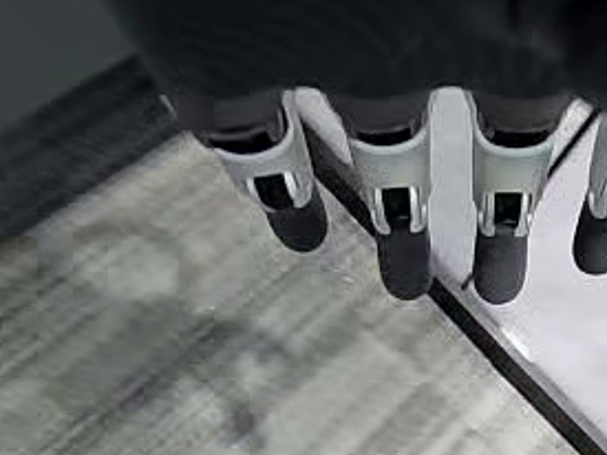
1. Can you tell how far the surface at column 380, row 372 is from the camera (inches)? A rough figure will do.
Approximately 25 in.
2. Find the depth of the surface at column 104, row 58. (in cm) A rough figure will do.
Approximately 41 cm.
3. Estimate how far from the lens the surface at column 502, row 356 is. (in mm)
Approximately 599 mm.
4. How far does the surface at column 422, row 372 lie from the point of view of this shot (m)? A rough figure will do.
Approximately 0.65 m.
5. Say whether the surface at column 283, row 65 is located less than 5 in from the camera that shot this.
Yes.
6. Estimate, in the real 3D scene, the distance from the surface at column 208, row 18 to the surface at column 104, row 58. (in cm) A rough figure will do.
Approximately 34 cm.
